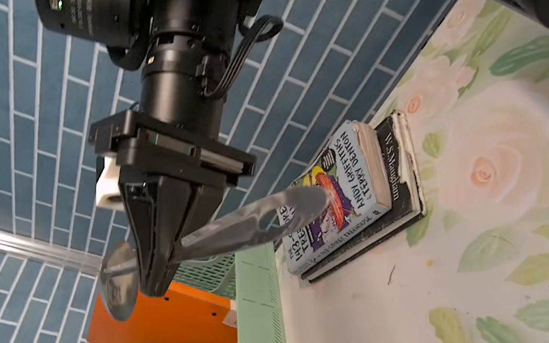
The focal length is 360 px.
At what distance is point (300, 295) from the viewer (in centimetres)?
59.3

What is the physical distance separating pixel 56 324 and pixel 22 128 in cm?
37.3

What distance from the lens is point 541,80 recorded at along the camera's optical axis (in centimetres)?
38.7

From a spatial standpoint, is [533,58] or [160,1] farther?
[533,58]

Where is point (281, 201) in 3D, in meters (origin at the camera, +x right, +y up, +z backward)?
(0.002, -0.015, -0.181)

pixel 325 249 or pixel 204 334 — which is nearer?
pixel 325 249

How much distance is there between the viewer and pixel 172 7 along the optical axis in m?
0.222

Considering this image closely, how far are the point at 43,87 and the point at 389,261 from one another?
0.578 meters

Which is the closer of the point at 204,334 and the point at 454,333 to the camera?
the point at 454,333

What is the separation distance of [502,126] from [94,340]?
2.344 feet

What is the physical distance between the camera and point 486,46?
1.500 ft

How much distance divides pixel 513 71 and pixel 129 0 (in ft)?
1.215

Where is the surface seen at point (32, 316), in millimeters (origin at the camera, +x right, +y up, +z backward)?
(-495, -276, -620)

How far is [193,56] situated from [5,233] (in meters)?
0.747

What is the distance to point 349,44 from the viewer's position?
60.0cm

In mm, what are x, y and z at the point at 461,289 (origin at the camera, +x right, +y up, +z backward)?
(172, -108, -369)

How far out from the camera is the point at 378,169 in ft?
1.585

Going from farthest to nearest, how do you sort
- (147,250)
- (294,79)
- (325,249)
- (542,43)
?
1. (294,79)
2. (325,249)
3. (542,43)
4. (147,250)

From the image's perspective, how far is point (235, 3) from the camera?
0.243 m

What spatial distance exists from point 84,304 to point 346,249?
574 millimetres

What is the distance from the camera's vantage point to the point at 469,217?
39.0cm

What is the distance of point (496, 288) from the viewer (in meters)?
0.343

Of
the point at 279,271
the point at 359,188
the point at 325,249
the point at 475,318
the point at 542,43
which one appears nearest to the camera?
the point at 475,318
